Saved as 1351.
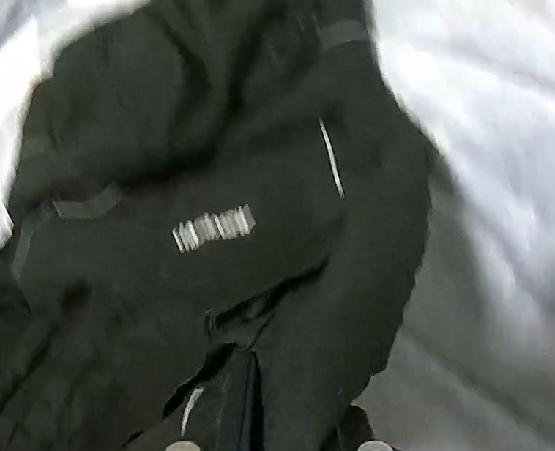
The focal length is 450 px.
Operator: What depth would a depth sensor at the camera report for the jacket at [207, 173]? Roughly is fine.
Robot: Around 33 centimetres.
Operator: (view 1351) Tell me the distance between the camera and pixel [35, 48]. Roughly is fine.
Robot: Around 60 centimetres.
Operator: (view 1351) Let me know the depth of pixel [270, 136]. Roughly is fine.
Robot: Around 32 centimetres.
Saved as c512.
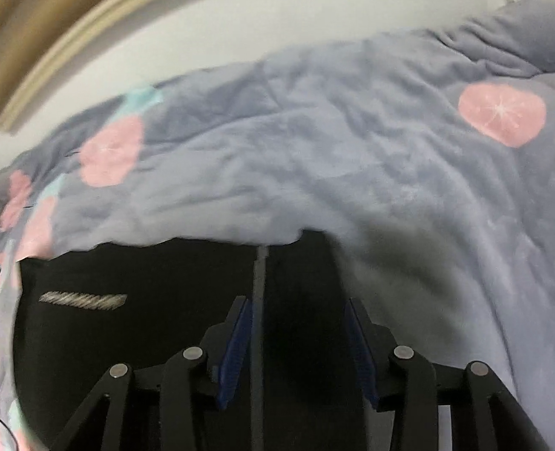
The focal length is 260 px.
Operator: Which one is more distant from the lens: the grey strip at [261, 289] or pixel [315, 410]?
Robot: The grey strip at [261, 289].
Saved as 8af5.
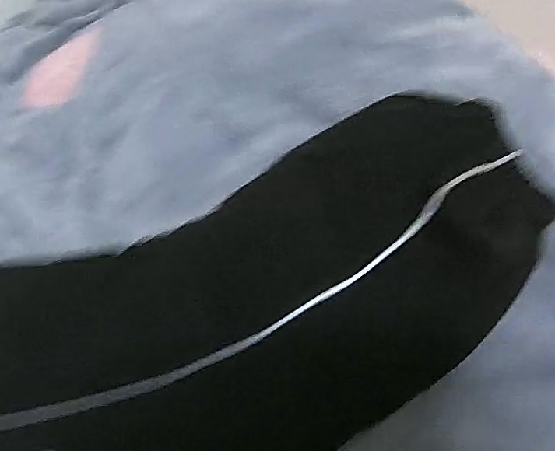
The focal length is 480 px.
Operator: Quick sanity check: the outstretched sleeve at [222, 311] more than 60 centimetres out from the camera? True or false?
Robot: False.
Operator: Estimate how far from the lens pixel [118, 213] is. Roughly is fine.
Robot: Around 39 centimetres.
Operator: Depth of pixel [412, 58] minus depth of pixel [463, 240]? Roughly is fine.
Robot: Around 7 centimetres.
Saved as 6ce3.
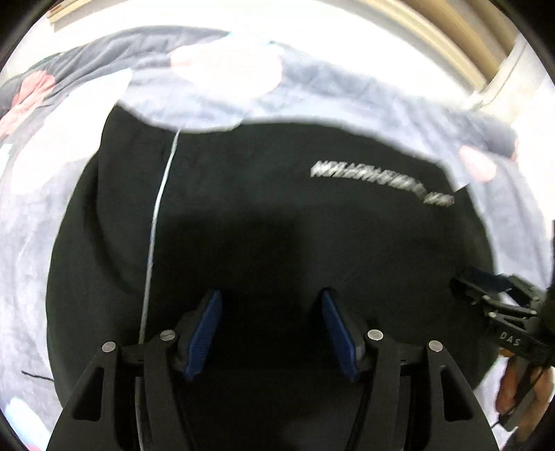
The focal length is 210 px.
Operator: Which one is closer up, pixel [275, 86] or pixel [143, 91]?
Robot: Pixel [143, 91].
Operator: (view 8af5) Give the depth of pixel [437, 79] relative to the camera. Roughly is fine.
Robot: Around 28 centimetres.
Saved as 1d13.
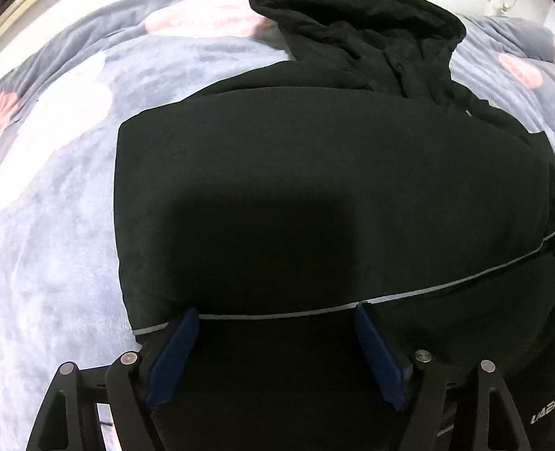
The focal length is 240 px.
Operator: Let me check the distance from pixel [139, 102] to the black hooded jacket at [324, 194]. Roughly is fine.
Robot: Around 19 centimetres.
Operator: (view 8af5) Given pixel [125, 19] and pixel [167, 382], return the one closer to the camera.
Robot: Pixel [167, 382].
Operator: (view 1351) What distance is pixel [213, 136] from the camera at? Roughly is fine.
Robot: Around 33 centimetres.
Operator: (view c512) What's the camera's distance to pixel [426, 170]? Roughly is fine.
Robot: Around 17 centimetres.
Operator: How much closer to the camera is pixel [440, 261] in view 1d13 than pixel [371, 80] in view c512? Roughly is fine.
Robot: 12 centimetres.
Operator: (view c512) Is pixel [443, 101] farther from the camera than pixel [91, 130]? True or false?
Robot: False.
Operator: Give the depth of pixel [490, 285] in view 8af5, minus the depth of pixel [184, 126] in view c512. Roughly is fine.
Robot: -12 centimetres.
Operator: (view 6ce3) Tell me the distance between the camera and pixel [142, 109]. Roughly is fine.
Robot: Around 20 centimetres.
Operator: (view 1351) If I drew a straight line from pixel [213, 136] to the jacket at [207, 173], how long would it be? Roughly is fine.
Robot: Around 3 centimetres.
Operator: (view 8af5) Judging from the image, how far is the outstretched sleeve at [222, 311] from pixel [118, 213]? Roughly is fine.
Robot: Around 15 centimetres.
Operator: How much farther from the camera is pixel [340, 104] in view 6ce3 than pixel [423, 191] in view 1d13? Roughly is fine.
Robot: 18 centimetres.
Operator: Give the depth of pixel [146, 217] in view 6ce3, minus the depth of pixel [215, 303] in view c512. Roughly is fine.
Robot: -3 centimetres.
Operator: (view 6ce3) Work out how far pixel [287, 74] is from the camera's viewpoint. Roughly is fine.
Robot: Around 30 centimetres.
